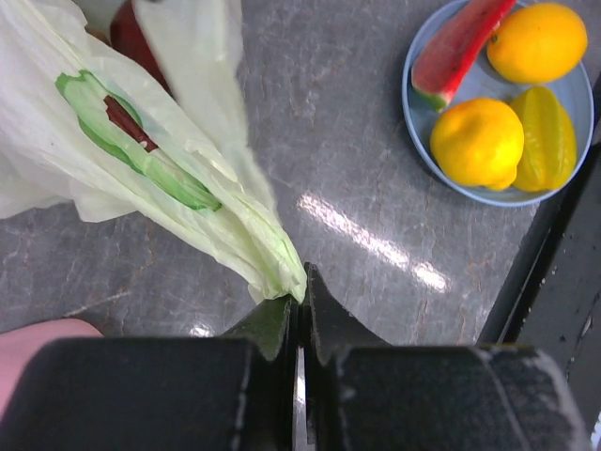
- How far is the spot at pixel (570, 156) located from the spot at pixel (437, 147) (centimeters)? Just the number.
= 12.0
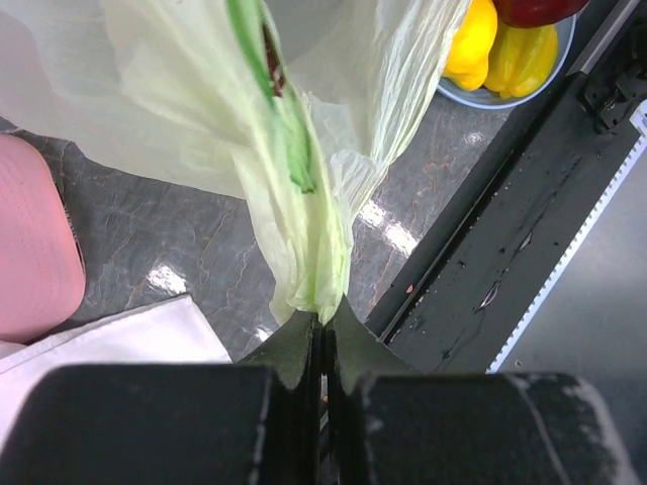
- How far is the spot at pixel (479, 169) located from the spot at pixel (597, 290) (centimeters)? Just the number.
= 21.2
